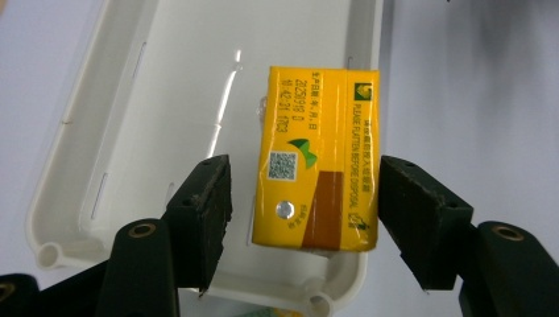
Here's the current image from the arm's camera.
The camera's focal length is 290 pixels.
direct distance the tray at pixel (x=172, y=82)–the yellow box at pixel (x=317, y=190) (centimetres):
18.7
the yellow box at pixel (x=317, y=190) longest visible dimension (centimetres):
6.1
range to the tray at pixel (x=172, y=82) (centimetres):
23.4
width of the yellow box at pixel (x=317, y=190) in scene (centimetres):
3.9
